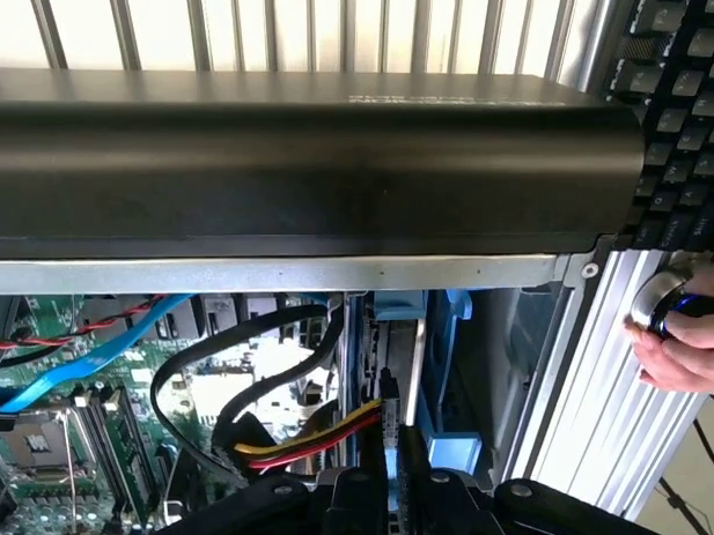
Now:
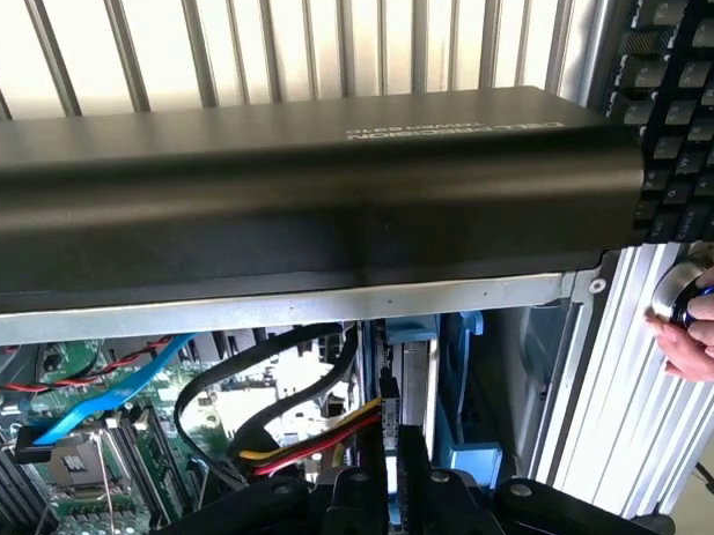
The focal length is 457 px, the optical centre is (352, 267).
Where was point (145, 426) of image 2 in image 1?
[115, 407]
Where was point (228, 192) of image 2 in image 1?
[223, 145]
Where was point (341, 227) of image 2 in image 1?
[338, 190]
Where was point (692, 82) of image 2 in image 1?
[685, 90]
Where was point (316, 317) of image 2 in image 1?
[305, 284]
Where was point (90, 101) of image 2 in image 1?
[79, 63]
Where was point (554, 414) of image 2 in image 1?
[536, 406]
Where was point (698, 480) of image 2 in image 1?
[660, 495]
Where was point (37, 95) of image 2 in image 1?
[24, 57]
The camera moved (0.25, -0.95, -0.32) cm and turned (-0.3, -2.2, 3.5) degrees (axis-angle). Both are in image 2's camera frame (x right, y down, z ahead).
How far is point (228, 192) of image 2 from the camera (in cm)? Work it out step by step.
Match in image 1: (223, 145)
Lens distortion: small
Corrected for the turn = (223, 145) rotated by (0.3, 2.2, -3.5) degrees = (234, 151)
Shift in y = 151 - 192 = -41 px
Pixels from centre = 151 - 267 = -116 px
Depth = (focal length * move down - pixels from centre * move ahead) / shift = (457 * (-0.95) - (-116) * (-0.32)) / (-41) = (-434.15 - 37.12) / (-41) = -471.27 / (-41) = 11.5 cm
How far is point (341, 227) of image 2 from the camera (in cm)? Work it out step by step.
Match in image 1: (338, 190)
Lens distortion: small
Corrected for the turn = (338, 190) rotated by (0.3, 2.2, -3.5) degrees = (351, 188)
Shift in y = 188 - 227 = -39 px
Pixels from centre = 188 - 267 = -79 px
Depth = (focal length * move down - pixels from centre * move ahead) / shift = (457 * (-0.95) - (-79) * (-0.32)) / (-39) = (-434.15 - 25.28) / (-39) = -459.43 / (-39) = 11.8 cm
